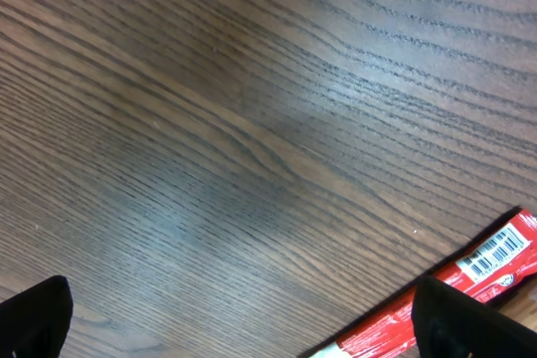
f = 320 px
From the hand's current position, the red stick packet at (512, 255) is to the right.
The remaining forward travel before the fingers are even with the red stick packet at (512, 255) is 6 centimeters.
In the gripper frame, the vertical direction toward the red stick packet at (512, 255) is down.
